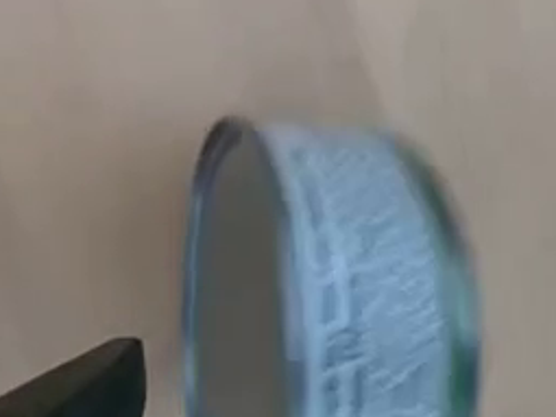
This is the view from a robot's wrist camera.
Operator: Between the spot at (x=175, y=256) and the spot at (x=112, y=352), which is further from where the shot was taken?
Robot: the spot at (x=175, y=256)
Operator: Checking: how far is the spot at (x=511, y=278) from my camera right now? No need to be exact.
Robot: 22 cm
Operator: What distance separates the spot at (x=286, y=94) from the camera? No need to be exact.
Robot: 19 cm
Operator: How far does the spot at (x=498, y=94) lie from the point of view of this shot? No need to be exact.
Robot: 21 cm
